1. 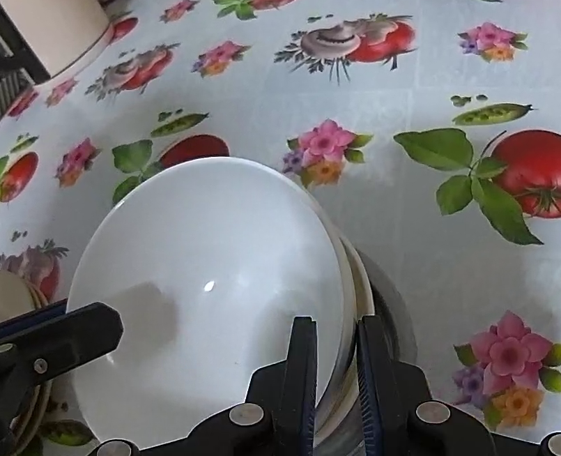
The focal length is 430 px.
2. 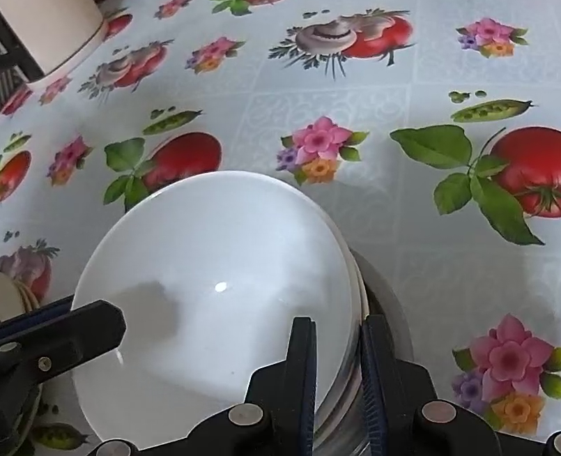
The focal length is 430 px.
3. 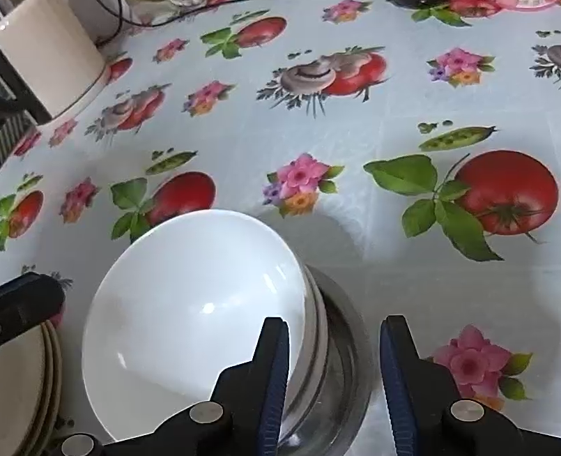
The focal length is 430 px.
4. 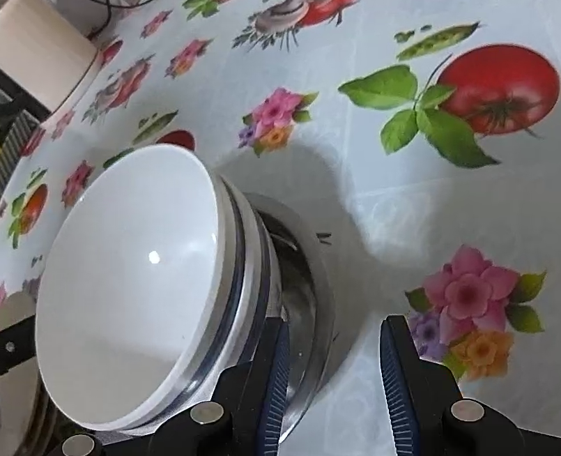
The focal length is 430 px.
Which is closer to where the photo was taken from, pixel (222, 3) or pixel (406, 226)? Should be pixel (406, 226).
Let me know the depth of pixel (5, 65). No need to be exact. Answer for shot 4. Somewhere near 0.46 metres.
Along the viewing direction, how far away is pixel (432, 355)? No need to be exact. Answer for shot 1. It's roughly 0.19 metres from the lens.
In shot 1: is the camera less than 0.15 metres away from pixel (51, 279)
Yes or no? No.
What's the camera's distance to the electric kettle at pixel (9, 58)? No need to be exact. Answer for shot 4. Approximately 0.45 metres.
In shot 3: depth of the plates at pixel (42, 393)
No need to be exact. The camera is 0.26 metres from the plates at pixel (42, 393).
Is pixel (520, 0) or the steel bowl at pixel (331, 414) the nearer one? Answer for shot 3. The steel bowl at pixel (331, 414) is closer to the camera.
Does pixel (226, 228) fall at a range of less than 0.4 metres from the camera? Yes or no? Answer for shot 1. Yes.
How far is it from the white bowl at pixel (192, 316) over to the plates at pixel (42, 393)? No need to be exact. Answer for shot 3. I'd say 0.16 metres.
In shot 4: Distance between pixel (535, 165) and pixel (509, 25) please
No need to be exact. Roughly 0.10 metres in a straight line.
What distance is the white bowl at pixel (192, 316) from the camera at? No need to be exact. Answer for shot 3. Maybe 0.21 metres.
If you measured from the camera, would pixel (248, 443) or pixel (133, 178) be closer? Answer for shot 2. Going with pixel (248, 443).
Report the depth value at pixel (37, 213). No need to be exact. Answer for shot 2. Depth: 0.35 metres.
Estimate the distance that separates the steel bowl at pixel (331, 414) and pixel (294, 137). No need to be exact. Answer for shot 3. Roughly 0.22 metres.
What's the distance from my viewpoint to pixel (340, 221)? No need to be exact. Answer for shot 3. Pixel (340, 221) sits about 0.28 metres away.
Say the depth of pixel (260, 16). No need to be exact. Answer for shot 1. I'd estimate 0.41 metres.
